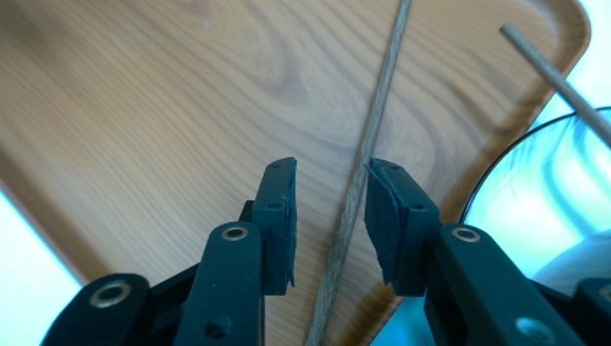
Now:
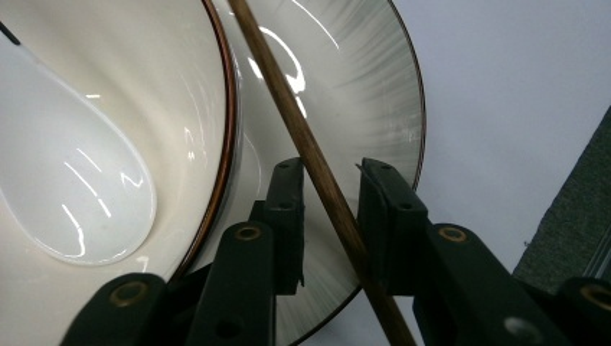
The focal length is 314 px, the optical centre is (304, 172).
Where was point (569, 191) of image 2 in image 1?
out of view
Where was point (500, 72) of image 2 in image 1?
out of view
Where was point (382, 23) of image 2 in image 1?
out of view
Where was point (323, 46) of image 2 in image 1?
out of view
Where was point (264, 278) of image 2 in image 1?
on the gripper
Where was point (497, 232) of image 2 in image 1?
out of view
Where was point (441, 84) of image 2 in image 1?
out of view
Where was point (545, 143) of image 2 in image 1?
out of view
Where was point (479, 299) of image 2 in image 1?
on the gripper
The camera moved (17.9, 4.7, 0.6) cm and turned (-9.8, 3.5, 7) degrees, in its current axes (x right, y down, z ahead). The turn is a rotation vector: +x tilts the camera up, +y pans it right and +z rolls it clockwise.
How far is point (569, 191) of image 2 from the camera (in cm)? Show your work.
Match in image 1: out of view, so can't triangulate
Estimated depth ~ 75.9 cm
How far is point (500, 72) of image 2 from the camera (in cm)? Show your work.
Match in image 1: out of view, so can't triangulate
Estimated depth ~ 15.0 cm
